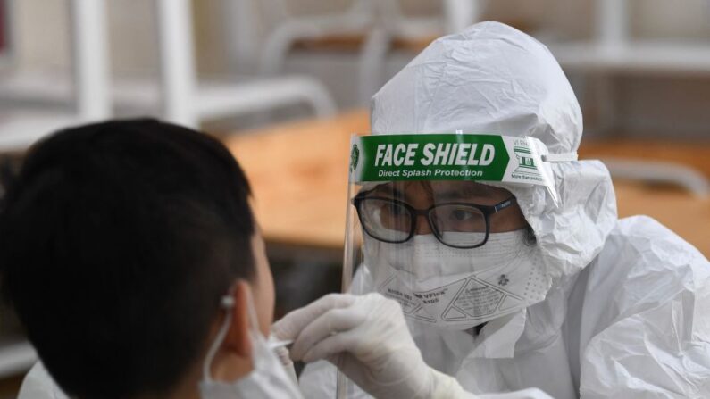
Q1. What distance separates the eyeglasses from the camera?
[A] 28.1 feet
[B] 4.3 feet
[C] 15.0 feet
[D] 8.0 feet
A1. [B]

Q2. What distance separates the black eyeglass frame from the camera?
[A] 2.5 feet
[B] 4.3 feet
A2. [B]

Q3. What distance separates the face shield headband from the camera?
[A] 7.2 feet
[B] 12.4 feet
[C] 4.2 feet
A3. [C]

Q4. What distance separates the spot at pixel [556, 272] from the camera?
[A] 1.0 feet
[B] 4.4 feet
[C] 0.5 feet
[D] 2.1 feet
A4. [B]

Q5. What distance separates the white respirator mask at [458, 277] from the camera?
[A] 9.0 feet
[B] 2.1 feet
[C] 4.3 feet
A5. [C]

